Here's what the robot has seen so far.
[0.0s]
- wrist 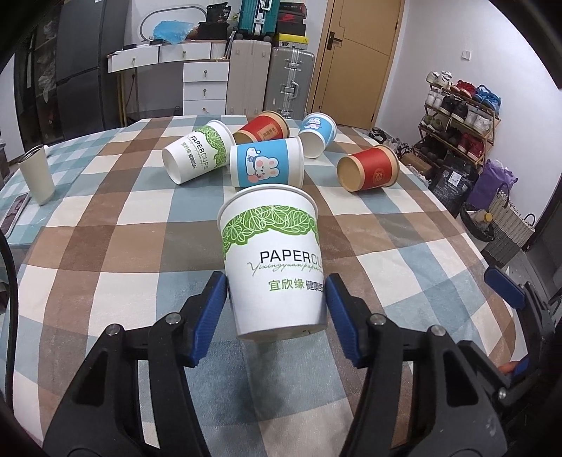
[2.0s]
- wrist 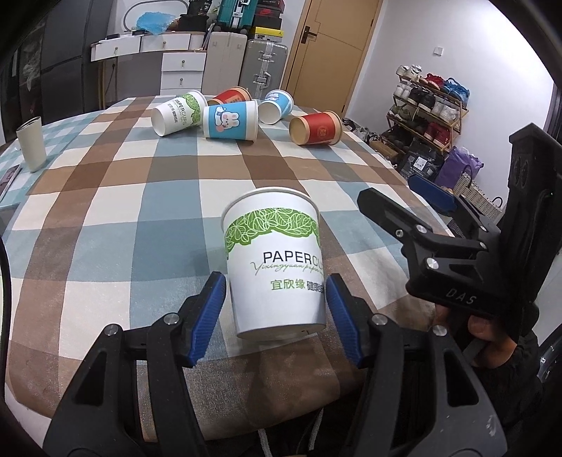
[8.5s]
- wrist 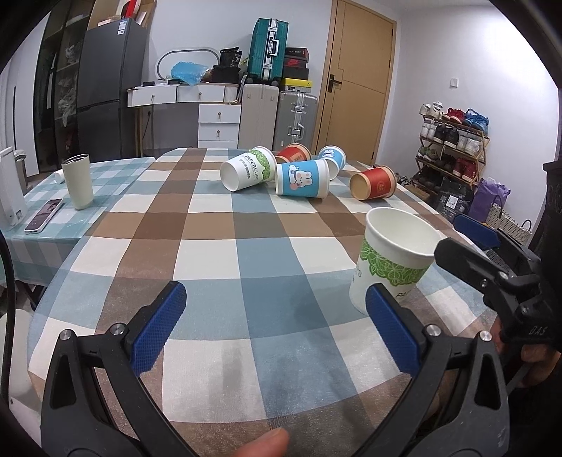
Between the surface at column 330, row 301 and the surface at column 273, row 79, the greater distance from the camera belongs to the surface at column 273, row 79.
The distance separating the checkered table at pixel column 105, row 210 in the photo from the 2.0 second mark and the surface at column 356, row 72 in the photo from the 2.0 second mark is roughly 320.0 cm.
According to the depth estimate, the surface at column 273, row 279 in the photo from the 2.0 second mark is 9.9 cm from the camera.
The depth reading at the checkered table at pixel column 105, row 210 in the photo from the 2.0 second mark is 16.8 cm.
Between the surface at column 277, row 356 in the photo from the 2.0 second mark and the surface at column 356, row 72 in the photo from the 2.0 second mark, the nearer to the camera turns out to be the surface at column 277, row 356 in the photo from the 2.0 second mark.
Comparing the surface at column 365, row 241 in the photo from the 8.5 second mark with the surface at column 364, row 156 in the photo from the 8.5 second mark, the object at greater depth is the surface at column 364, row 156 in the photo from the 8.5 second mark.
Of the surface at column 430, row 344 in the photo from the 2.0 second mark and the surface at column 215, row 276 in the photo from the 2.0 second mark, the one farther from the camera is the surface at column 215, row 276 in the photo from the 2.0 second mark.
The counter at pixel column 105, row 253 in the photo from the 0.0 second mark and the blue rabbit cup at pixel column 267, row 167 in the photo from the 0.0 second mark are 19.7 cm apart.
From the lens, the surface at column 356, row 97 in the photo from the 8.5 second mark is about 231.6 cm away.
